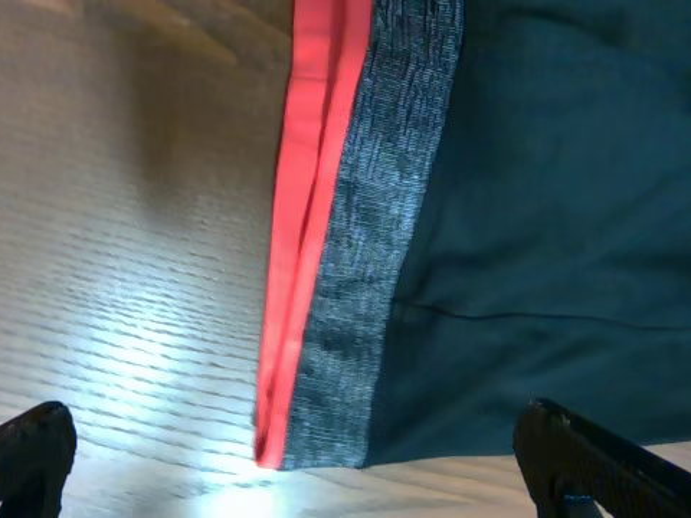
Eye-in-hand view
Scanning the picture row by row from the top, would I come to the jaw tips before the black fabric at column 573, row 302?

No.

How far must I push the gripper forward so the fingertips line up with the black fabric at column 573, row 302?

About 13.2 cm, forward only.

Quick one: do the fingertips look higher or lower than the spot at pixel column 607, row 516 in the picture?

The fingertips are higher in the picture.

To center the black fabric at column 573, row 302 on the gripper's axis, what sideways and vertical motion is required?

Move 14.1 cm right and 5.1 cm down.

